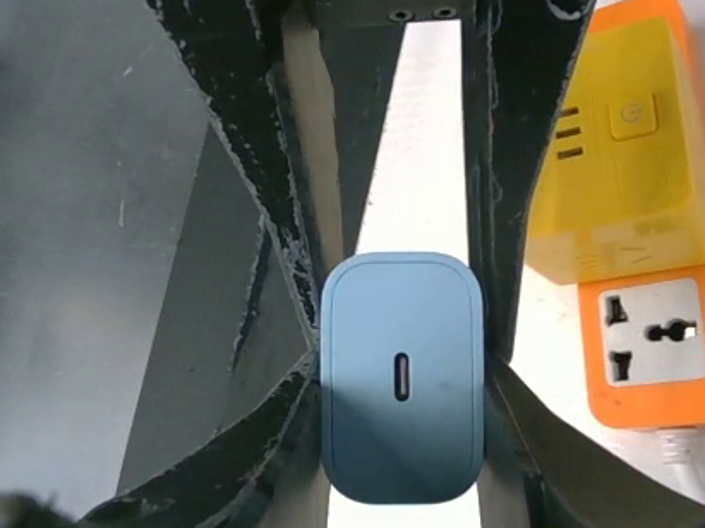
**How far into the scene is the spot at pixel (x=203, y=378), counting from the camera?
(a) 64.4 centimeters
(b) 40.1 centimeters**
b

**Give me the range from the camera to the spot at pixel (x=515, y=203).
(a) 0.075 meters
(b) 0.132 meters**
b

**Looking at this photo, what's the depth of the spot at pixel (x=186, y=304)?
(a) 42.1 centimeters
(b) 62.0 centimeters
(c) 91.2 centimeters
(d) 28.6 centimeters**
a

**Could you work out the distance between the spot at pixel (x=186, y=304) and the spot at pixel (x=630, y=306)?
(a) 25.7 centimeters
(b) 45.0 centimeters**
a

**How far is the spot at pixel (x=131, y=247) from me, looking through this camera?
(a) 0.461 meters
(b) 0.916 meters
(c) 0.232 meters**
a

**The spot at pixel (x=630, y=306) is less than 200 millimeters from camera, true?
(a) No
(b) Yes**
a

